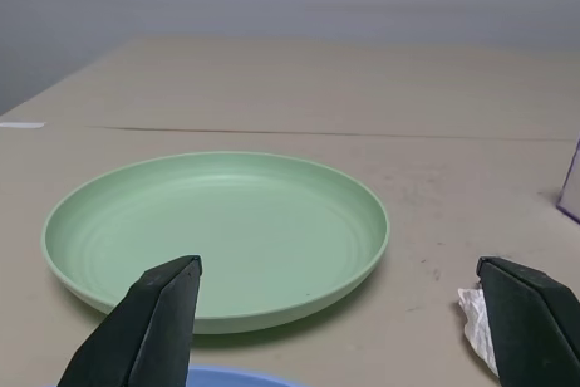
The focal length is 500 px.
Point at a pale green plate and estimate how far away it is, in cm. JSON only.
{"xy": [286, 233], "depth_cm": 30.9}
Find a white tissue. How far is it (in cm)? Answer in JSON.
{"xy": [471, 298], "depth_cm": 26.2}
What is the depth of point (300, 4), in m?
1.05
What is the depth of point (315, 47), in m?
1.01
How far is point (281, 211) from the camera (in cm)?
33.2
